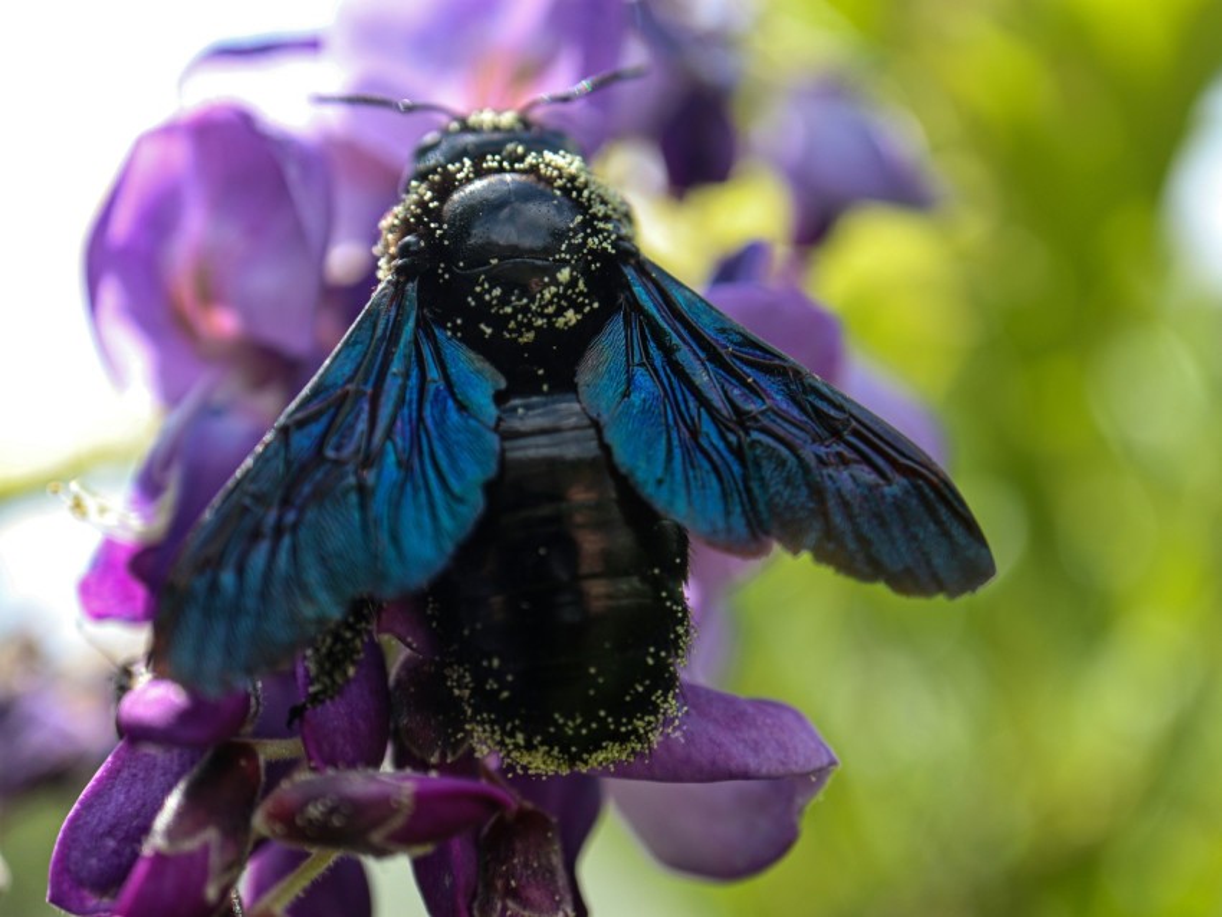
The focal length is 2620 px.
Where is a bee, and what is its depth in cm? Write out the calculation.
Location: (544, 463)
Edges: (204, 515), (929, 457)
Span in pixels = sqrt((929 - 204)^2 + (515 - 457)^2) = 727 px
True span ≈ 2.6 cm
Distance = focal length * true span / span in pixels = 2620 * 2.6 / 727 = 9.4 cm
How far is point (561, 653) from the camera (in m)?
0.091
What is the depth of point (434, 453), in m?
0.095
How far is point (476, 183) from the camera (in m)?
0.107
